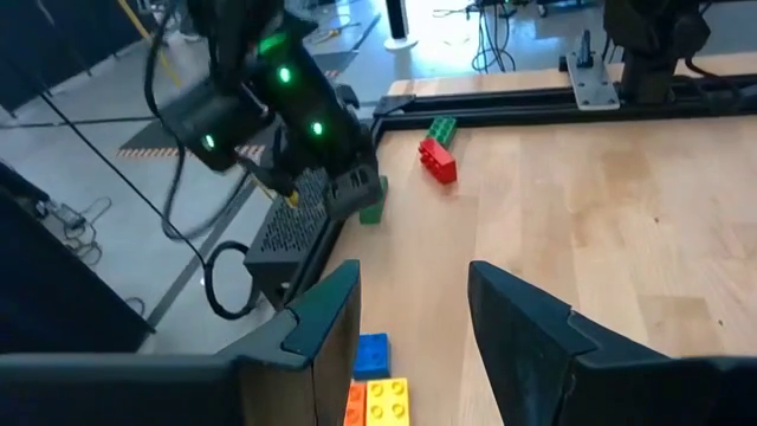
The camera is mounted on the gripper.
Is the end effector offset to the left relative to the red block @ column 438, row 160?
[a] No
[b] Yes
b
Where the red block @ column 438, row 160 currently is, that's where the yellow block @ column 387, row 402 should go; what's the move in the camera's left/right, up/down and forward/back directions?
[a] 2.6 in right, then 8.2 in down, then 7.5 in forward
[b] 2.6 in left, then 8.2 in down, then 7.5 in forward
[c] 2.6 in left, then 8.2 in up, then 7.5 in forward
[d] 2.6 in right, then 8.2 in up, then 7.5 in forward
d
